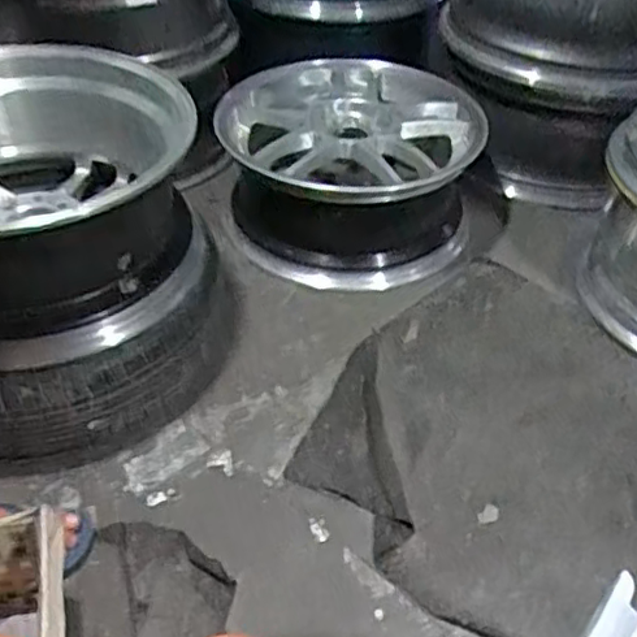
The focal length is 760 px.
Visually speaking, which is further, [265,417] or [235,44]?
[235,44]

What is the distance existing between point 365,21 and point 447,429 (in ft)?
3.151

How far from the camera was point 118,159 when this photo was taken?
1182 mm

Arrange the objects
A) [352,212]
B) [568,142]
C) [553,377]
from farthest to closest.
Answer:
[568,142], [352,212], [553,377]

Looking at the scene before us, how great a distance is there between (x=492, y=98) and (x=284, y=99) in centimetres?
39.9

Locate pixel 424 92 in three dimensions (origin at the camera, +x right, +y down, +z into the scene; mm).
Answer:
(207, -440, 1479)

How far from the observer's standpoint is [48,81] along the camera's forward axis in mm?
1119

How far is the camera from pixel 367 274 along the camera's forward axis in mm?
1274

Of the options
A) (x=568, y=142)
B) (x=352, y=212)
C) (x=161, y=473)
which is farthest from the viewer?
(x=568, y=142)

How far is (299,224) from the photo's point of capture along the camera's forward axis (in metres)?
1.234

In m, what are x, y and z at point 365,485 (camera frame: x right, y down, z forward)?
(0.060, 0.212, 0.959)

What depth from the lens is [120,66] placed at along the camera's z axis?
107.5 centimetres

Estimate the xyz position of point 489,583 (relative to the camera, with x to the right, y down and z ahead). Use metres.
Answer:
(0.190, 0.294, 0.836)

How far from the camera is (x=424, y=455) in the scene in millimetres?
993

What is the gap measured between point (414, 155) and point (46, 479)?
2.672 ft

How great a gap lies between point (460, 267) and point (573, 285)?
189 millimetres

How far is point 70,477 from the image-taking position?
0.966 meters

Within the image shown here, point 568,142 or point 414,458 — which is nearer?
point 414,458

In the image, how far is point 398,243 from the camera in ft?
4.382

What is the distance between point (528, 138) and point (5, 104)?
95.7 centimetres

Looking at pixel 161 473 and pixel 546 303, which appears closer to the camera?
pixel 161 473

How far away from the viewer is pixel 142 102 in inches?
42.79

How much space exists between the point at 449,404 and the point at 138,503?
439 mm
